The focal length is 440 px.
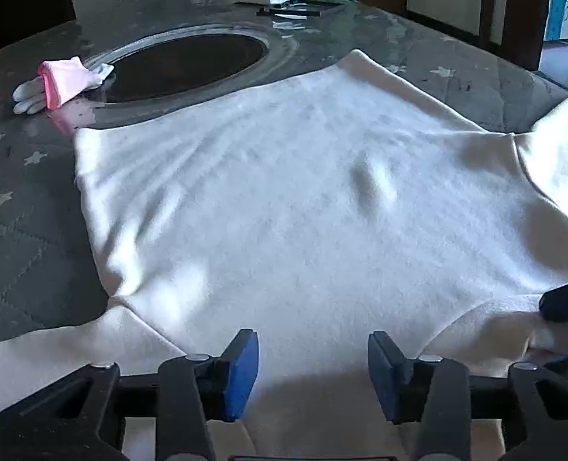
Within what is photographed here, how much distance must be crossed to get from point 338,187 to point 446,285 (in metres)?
0.095

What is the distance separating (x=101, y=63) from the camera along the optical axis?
547mm

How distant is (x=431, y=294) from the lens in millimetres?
194

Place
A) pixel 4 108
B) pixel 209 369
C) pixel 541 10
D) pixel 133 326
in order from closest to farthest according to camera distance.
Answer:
pixel 209 369, pixel 133 326, pixel 4 108, pixel 541 10

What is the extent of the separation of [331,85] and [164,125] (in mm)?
153

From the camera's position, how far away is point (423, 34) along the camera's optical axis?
1.676ft

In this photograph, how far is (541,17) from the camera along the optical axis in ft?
6.088

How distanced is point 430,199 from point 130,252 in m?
0.175

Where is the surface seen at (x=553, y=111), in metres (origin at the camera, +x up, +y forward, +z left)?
(0.106, 0.317, -0.234)

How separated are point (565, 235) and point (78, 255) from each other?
28.7cm

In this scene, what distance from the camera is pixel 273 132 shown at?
0.321 meters

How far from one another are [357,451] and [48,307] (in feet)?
0.583

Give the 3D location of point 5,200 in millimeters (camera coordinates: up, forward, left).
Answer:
(25, 304, 229)

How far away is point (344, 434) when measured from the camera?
0.493 feet

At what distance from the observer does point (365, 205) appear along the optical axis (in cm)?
24.8

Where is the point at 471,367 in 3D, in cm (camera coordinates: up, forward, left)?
(-5.7, 16.1, -7.6)

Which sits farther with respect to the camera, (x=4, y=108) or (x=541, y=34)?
(x=541, y=34)

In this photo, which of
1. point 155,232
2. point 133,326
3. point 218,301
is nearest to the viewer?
point 133,326

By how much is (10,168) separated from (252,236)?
26.8 centimetres

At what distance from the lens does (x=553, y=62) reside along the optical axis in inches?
86.62

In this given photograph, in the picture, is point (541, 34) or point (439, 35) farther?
point (541, 34)

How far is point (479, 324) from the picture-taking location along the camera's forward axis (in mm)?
176

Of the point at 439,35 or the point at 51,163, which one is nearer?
the point at 51,163
